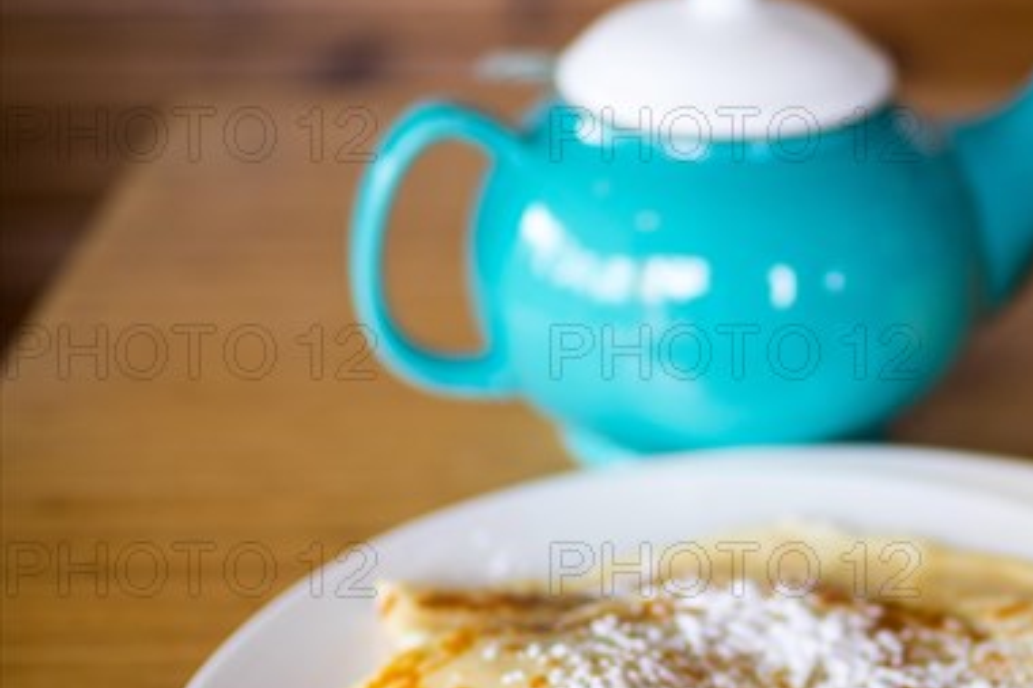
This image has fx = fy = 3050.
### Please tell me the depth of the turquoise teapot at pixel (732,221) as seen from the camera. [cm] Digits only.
77.8

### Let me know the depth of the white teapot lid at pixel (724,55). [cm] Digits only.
77.2

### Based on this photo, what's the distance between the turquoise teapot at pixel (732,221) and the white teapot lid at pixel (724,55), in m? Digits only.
0.042

